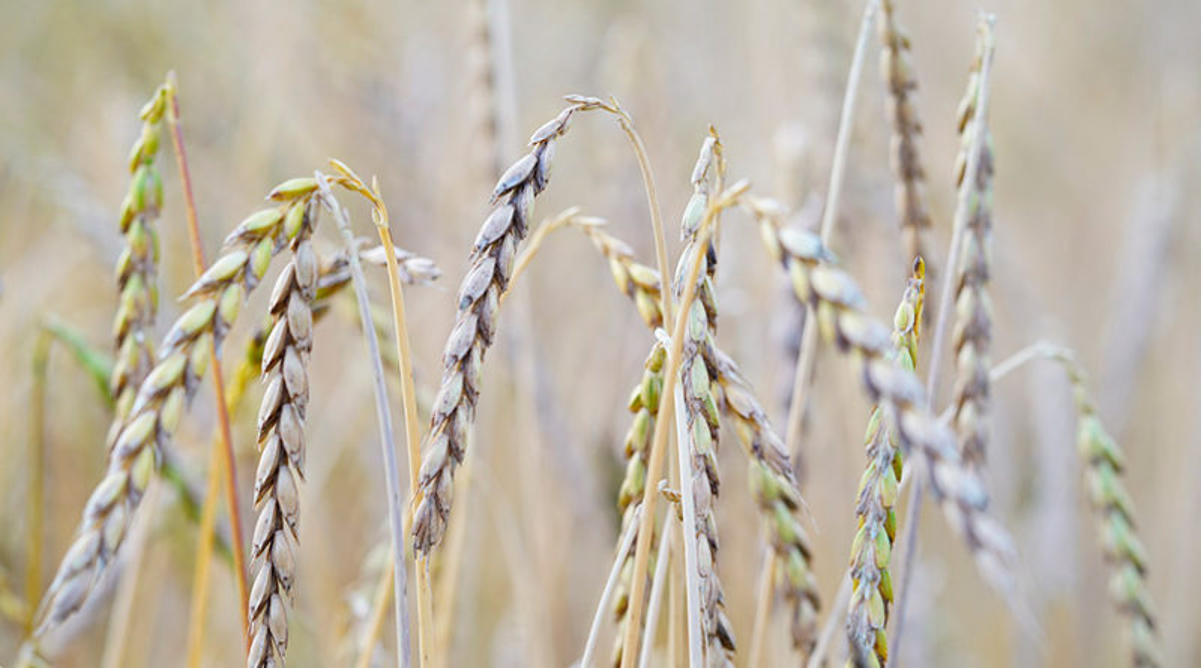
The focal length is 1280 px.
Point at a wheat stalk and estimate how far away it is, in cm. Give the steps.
Pixel: (948, 284)
Endpoints: (893, 653), (988, 14)
Size in the image = sqrt((988 - 893)**2 + (653 - 14)**2) = 646 px
Physical size ~ 17.9 cm
Distance from the camera = focal length * physical size / size in the image = 1280 * 17.9 / 646 = 35.5 cm
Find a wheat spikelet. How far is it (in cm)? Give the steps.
Pixel: (701, 415)
Endpoints: (706, 140), (710, 662)
Size in the image = sqrt((710 - 706)**2 + (662 - 140)**2) = 522 px
Physical size ~ 12.3 cm
Distance from the camera = focal length * physical size / size in the image = 1280 * 12.3 / 522 = 30.2 cm
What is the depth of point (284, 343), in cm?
29.3
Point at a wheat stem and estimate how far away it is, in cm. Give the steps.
Pixel: (809, 315)
Endpoints: (755, 653), (868, 0)
Size in the image = sqrt((868 - 755)**2 + (653 - 0)**2) = 663 px
Physical size ~ 20.4 cm
Distance from the camera = focal length * physical size / size in the image = 1280 * 20.4 / 663 = 39.4 cm
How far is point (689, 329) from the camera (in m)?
0.293
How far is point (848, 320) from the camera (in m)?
0.249
